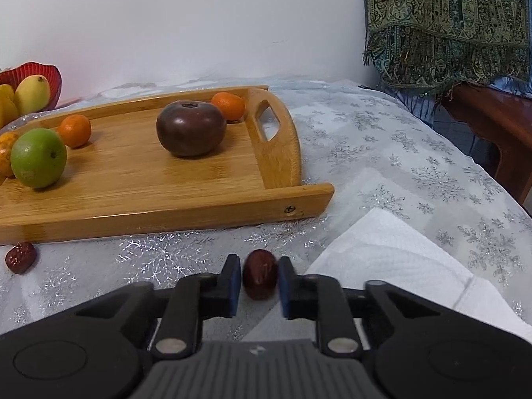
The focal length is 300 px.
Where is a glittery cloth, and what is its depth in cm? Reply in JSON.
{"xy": [361, 142], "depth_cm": 31.9}
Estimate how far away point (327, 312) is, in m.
0.074
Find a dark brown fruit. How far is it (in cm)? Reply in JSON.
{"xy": [190, 128], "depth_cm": 24.5}
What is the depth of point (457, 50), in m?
0.525
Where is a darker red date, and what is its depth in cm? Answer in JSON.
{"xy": [23, 255], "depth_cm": 16.7}
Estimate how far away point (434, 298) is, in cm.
15.1
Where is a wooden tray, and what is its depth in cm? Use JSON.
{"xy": [120, 185], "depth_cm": 23.7}
